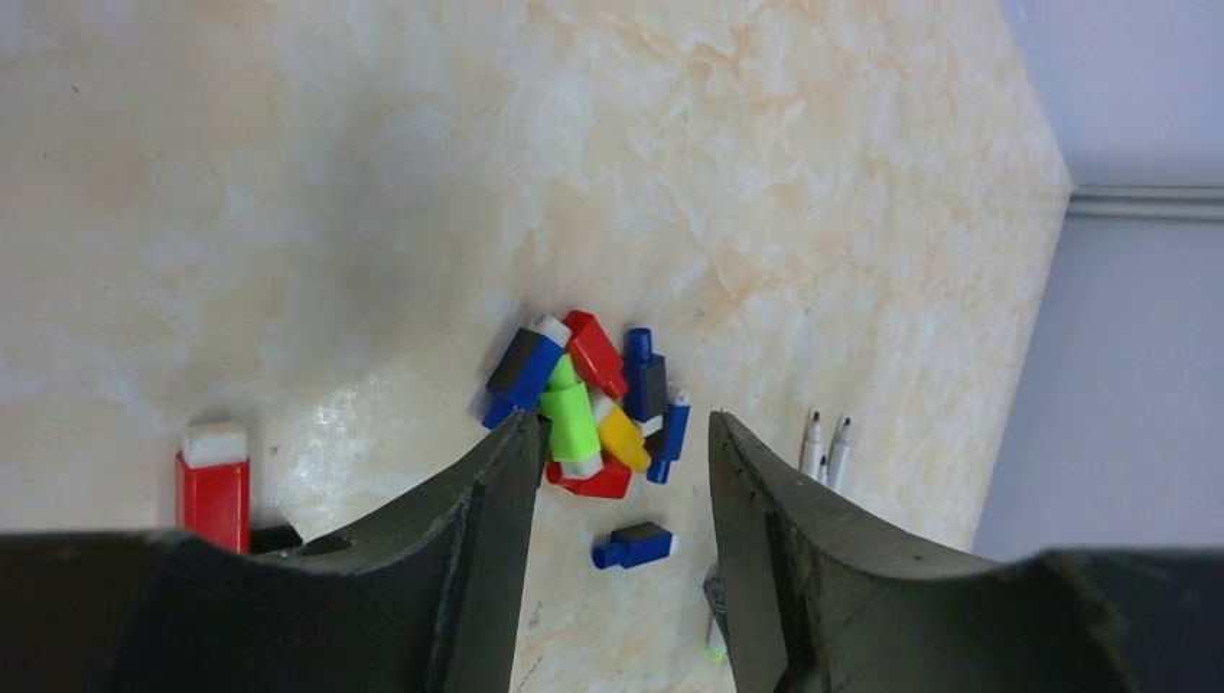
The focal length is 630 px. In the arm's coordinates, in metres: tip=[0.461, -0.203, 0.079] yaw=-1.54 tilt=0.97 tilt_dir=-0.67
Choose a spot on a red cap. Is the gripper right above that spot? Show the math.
Red cap: pixel (214, 484)
Spot straight below the gripper: (496, 384)
Error right in the image ≈ -0.075 m
Error up in the image ≈ -0.009 m
Image right, in the arm's axes = (cos(yaw), sin(yaw)) = (cos(-1.54), sin(-1.54)) = (0.031, -1.000)
Image up, in the arm's axes = (-sin(yaw), cos(yaw)) = (1.000, 0.031)
Move = error right × image right + error up × image up = -0.075 × (0.031, -1.000) + (-0.009) × (1.000, 0.031) = (-0.011, 0.075) m
Target = tip + move = (0.461, -0.203) + (-0.011, 0.075) = (0.450, -0.128) m
Length of the move = √((-0.011)² + 0.075²) = 0.076 m
Lined up (within 0.02 m)? 0.076 ≥ 0.02, so no
